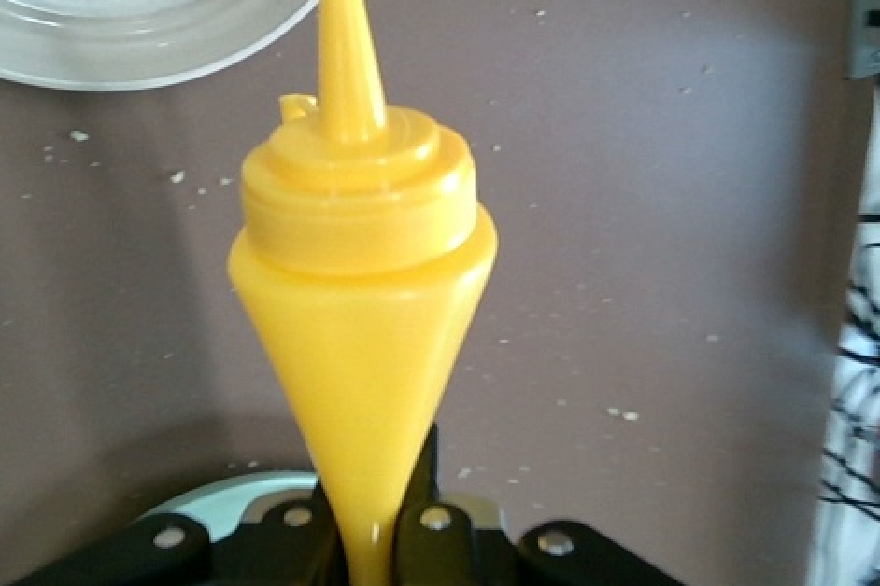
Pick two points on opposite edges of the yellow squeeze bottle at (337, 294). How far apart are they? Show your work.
Real size ~ 3.7 cm
Edges: (228, 266), (466, 329)
Size in the image = sqrt((466 - 228)**2 + (329 - 266)**2) = 246 px
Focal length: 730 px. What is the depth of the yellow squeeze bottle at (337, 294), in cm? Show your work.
Depth = focal length * real size / size in the image = 730 * 3.7 / 246 = 11.0 cm
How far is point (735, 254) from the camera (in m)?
0.468
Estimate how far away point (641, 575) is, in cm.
10.1
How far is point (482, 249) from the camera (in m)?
0.111
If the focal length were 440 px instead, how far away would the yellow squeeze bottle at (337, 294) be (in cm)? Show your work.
Depth = focal length * real size / size in the image = 440 * 3.7 / 246 = 6.6 cm
